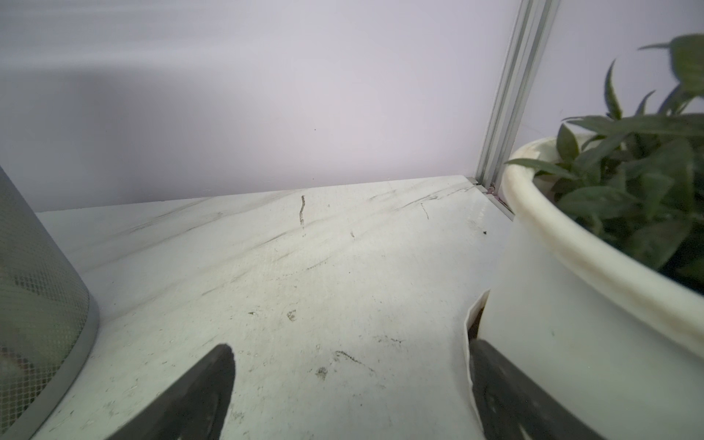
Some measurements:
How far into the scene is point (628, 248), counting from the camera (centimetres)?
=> about 8.9 cm
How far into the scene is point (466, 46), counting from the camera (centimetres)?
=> about 35.1 cm
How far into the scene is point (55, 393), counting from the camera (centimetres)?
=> about 17.2 cm
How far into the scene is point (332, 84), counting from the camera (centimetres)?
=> about 35.5 cm
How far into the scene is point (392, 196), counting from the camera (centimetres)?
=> about 38.1 cm
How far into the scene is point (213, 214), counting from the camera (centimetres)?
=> about 35.4 cm
